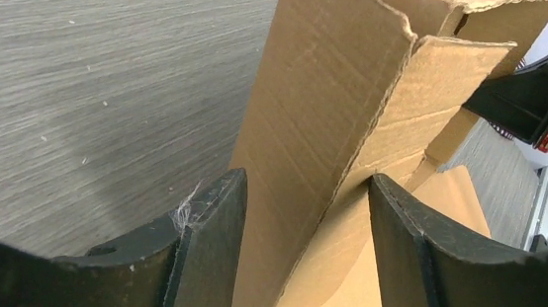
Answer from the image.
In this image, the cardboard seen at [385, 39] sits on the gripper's right.
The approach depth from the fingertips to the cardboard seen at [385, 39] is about 7 mm.
